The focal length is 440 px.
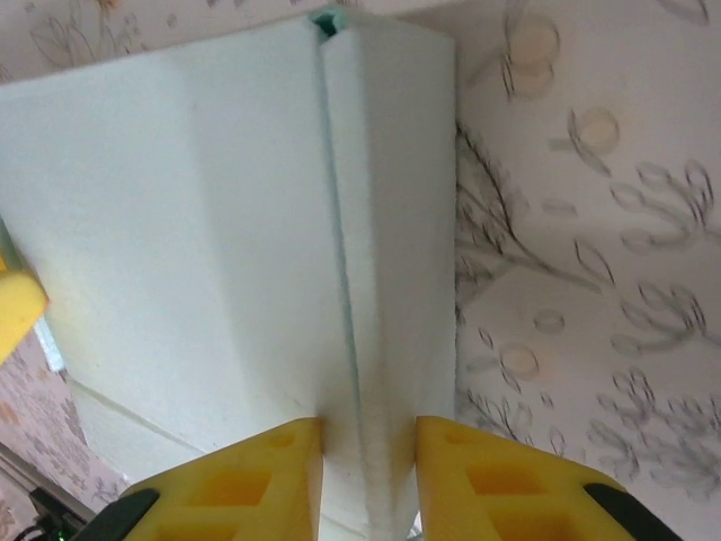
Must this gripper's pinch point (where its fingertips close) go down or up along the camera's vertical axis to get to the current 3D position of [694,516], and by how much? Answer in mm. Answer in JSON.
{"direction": "down", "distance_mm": 20}

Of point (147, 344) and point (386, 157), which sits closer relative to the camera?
point (386, 157)

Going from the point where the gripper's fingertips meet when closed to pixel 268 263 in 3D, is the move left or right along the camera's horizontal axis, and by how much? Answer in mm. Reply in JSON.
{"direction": "left", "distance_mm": 19}

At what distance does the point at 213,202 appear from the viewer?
0.087 meters

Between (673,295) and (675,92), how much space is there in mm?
37

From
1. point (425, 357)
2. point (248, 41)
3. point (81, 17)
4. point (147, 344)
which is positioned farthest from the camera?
point (81, 17)

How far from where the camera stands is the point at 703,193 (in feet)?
0.250

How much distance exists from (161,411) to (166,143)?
88 millimetres

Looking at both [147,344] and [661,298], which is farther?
[147,344]

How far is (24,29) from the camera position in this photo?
17.1 centimetres

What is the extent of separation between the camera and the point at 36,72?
7.00 inches

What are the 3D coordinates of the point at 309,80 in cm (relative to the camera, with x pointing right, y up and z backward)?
(-0.8, 2.8, -6.5)

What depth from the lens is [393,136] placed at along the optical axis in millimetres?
72

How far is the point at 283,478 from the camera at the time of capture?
2.62 inches

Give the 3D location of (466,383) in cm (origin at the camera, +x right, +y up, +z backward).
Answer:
(2.8, -3.1, -11.8)

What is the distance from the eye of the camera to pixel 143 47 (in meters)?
0.139

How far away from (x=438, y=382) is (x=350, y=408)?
0.030 meters

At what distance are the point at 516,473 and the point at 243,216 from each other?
6.5 centimetres

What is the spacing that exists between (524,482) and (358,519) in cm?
4.4

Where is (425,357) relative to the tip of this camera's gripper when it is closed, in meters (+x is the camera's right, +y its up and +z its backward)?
(0.012, 0.017, -0.003)

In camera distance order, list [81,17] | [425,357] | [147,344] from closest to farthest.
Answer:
[425,357] → [147,344] → [81,17]

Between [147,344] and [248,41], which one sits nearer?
[248,41]

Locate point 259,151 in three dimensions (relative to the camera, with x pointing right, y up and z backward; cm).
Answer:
(-1.8, 2.0, -7.5)

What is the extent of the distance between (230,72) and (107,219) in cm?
6.1

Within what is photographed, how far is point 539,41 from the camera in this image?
0.081 metres

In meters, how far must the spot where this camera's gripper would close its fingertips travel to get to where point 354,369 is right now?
0.021

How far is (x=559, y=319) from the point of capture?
9.8 cm
